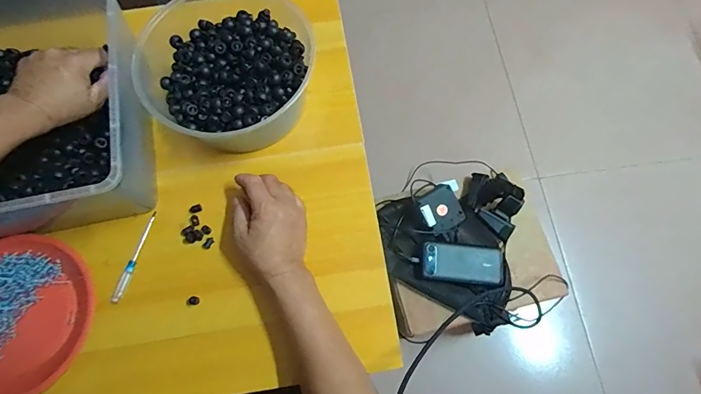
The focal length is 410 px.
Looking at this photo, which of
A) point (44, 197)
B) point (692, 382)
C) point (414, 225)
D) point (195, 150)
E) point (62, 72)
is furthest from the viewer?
point (692, 382)

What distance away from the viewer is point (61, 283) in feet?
1.71

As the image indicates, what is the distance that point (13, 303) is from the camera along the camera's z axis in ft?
1.66

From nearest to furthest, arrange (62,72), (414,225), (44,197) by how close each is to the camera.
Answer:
1. (44,197)
2. (62,72)
3. (414,225)

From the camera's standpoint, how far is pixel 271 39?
56.2 centimetres

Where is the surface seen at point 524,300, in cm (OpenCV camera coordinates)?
(33.7, 20.1, 79.8)

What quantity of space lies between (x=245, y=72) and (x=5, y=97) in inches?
10.54

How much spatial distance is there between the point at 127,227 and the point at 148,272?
71 mm

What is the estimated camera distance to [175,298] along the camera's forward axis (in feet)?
1.70

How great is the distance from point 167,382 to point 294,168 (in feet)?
0.99

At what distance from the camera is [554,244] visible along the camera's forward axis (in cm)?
110.0

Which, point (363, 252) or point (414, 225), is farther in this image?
point (414, 225)

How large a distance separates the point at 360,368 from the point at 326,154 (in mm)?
283

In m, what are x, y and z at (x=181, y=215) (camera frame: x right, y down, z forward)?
(-0.224, 0.024, 0.548)

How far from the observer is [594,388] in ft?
3.14

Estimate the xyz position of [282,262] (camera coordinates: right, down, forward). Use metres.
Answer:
(-0.080, 0.077, 0.484)

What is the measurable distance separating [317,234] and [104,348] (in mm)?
286

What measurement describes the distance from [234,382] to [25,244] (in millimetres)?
317

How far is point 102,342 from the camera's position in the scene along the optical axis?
0.49m

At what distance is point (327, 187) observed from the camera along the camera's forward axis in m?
0.56

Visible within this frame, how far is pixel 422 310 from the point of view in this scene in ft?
2.62

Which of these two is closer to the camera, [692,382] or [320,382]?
[320,382]

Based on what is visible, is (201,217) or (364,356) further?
(201,217)
